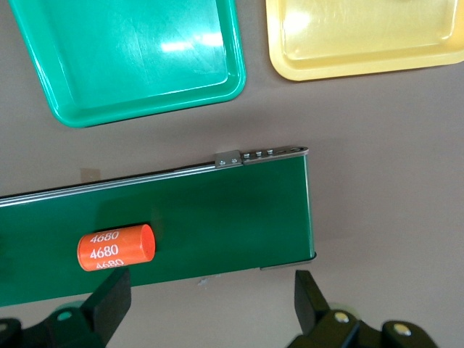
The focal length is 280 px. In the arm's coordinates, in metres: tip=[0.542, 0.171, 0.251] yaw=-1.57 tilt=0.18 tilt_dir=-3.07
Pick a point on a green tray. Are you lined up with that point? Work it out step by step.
Green tray: pixel (113, 61)
Spot straight below the gripper: (221, 179)
Offset right in the picture ≈ -0.137 m
Offset up in the picture ≈ 0.144 m
Picture right, in the arm's axes = (cos(yaw), sin(yaw)) = (cos(-1.57), sin(-1.57)) = (0.001, -1.000)
Picture up, in the arm's axes = (-sin(yaw), cos(yaw)) = (1.000, 0.001)
Move = offset right * picture right + offset up * picture up = -0.137 * (0.001, -1.000) + 0.144 * (1.000, 0.001) = (0.144, 0.137) m
New position = tip + move = (0.542, 0.171) + (0.144, 0.137) = (0.686, 0.308) m
Length of the move = sqrt(0.144^2 + 0.137^2) = 0.199 m
Lined up (within 0.02 m)? 0.199 >= 0.02, so no
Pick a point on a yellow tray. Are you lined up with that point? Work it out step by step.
Yellow tray: pixel (321, 39)
Spot straight below the gripper: (221, 179)
Offset right in the picture ≈ 0.131 m
Offset up in the picture ≈ 0.166 m
Picture right, in the arm's axes = (cos(yaw), sin(yaw)) = (cos(-1.57), sin(-1.57)) = (0.001, -1.000)
Picture up, in the arm's axes = (-sin(yaw), cos(yaw)) = (1.000, 0.001)
Move = offset right * picture right + offset up * picture up = 0.131 * (0.001, -1.000) + 0.166 * (1.000, 0.001) = (0.166, -0.131) m
New position = tip + move = (0.542, 0.171) + (0.166, -0.131) = (0.708, 0.040) m
Length of the move = sqrt(0.166^2 + (-0.131)^2) = 0.211 m
Lined up (within 0.02 m)? 0.211 >= 0.02, so no
